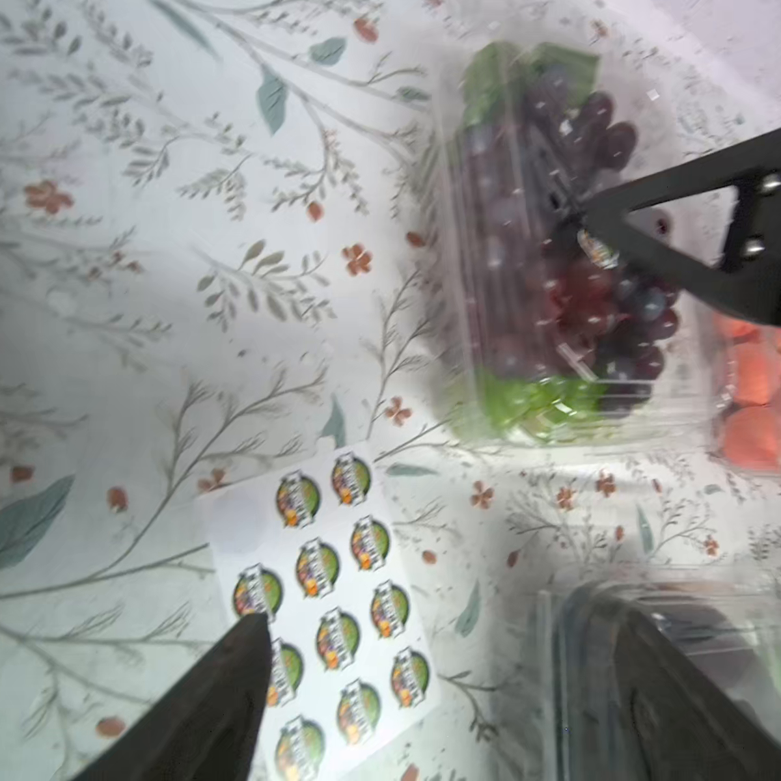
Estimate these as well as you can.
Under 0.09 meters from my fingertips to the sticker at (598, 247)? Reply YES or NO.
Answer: NO
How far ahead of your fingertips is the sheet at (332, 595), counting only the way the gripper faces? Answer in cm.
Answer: roughly 6.7 centimeters
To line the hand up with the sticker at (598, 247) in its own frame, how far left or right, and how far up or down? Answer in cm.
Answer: right 6.5 centimeters and up 5.1 centimeters
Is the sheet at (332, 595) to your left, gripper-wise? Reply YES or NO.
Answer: YES
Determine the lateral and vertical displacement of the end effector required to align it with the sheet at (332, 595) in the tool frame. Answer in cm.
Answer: left 5.2 centimeters and down 7.2 centimeters
